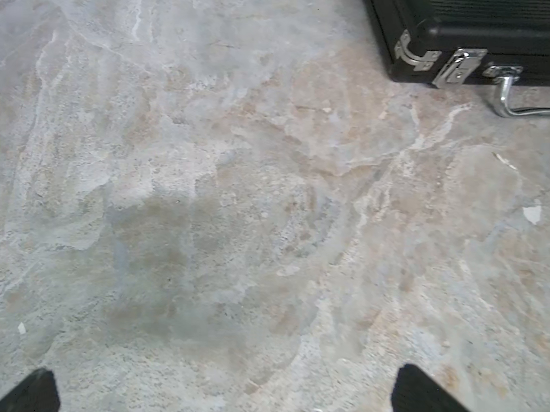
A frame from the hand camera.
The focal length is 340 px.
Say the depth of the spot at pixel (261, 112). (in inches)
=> Estimated at 12.3 inches.
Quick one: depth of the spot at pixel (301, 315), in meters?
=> Approximately 0.248 meters.
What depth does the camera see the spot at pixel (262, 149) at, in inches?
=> It's 11.7 inches away.
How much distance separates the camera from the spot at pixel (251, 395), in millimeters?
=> It's about 221 millimeters away.
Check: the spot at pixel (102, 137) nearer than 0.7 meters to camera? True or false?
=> True
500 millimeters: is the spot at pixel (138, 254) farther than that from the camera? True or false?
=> False
